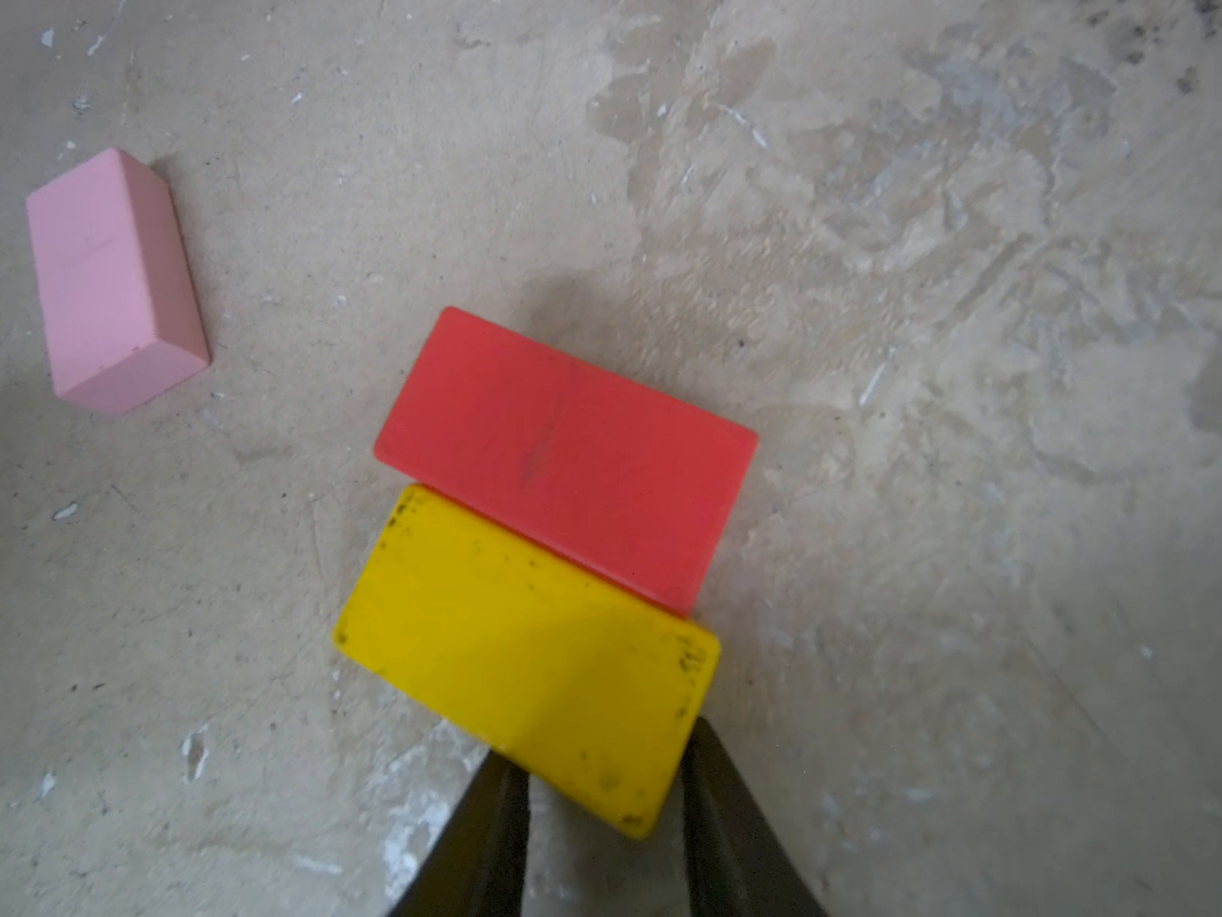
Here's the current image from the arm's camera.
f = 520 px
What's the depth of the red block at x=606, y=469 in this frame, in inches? Roughly 3.3 in.
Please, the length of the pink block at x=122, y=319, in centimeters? That's around 6.3 cm.
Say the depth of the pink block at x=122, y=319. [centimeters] Looks like 12.4 cm.
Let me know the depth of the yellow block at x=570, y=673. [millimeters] Around 78 mm.
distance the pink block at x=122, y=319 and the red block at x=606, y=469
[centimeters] 12.8 cm
